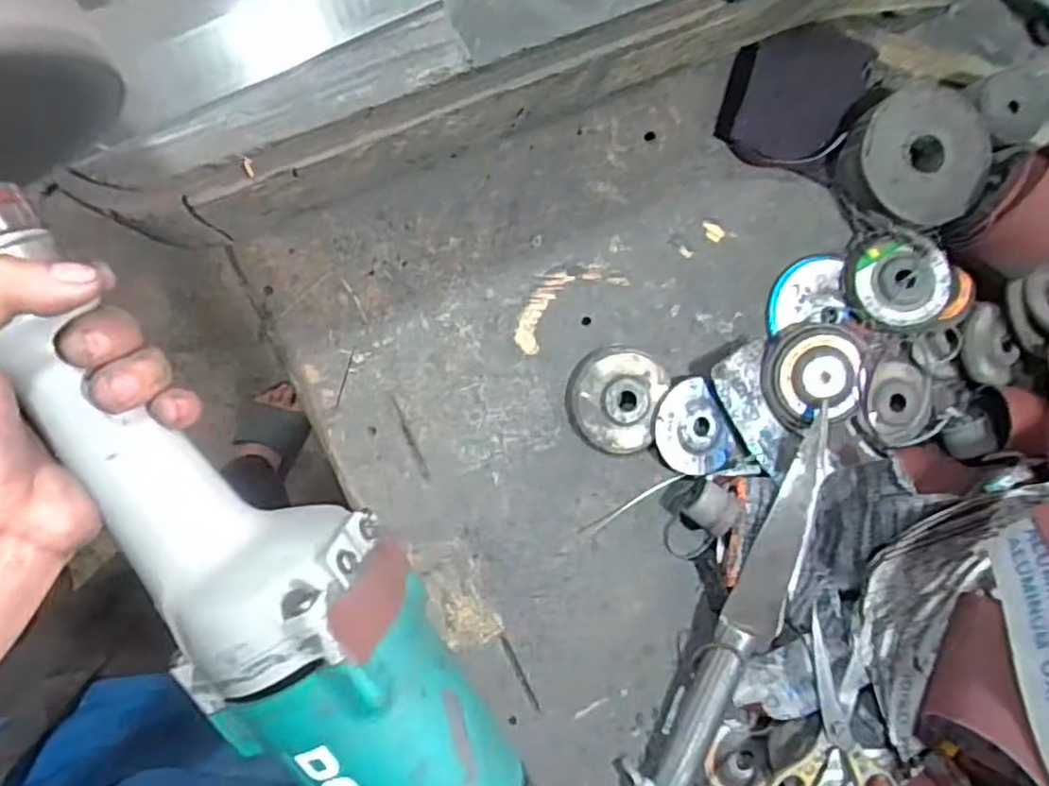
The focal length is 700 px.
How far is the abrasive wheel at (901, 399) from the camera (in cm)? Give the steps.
Opposite edges: (895, 359), (895, 449)
Real span ≈ 7.3 cm
Apparent span = 449 - 359 = 90 px
Distance = focal length × real span / apparent span = 700 × 7.3 / 90 = 56.8 cm
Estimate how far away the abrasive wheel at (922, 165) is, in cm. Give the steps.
Opposite edges: (850, 130), (985, 182)
Real span ≈ 11.4 cm
Apparent span = √((985 - 850)² + (182 - 130)²) = 145 px
Distance = focal length × real span / apparent span = 700 × 11.4 / 145 = 55.0 cm
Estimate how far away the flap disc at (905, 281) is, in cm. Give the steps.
Opposite edges: (842, 281), (954, 281)
Real span ≈ 9.0 cm
Apparent span = 954 - 842 = 112 px
Distance = focal length × real span / apparent span = 700 × 9.0 / 112 = 56.2 cm
